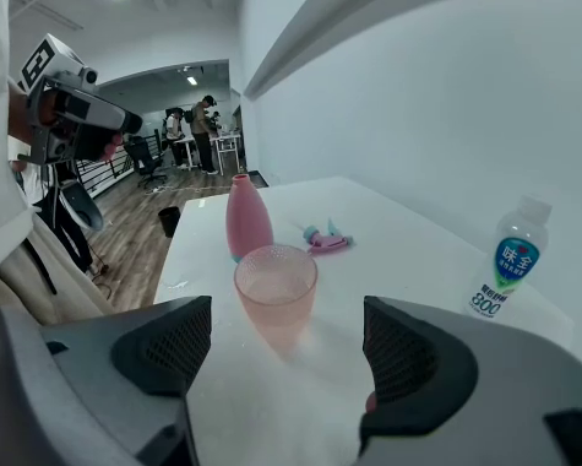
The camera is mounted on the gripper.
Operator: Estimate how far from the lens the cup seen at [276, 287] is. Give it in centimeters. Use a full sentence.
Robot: The camera depth at the cup seen at [276, 287] is 22.1 cm.
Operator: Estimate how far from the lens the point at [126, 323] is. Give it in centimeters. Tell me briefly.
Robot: The camera depth at the point at [126, 323] is 4.8 cm.
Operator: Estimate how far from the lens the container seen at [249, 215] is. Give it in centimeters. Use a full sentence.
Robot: The camera depth at the container seen at [249, 215] is 28.4 cm.
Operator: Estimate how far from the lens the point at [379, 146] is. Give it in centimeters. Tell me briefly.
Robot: The camera depth at the point at [379, 146] is 55.9 cm.
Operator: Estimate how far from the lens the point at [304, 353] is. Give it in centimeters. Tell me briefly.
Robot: The camera depth at the point at [304, 353] is 19.8 cm.
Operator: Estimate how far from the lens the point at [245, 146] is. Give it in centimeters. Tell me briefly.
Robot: The camera depth at the point at [245, 146] is 318.3 cm.
